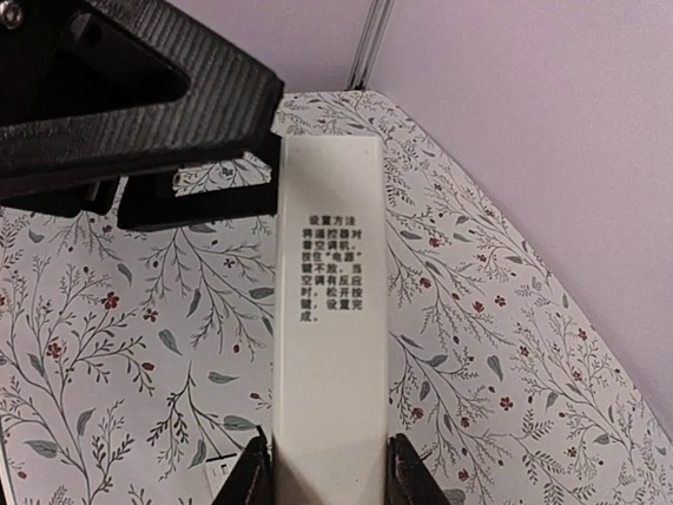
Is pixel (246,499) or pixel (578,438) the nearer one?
pixel (246,499)
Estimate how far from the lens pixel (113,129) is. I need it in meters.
0.062
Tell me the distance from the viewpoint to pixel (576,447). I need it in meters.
0.369
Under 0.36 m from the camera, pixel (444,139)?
no
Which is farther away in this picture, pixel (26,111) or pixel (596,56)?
pixel (596,56)
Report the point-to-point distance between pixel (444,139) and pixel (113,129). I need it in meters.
0.697
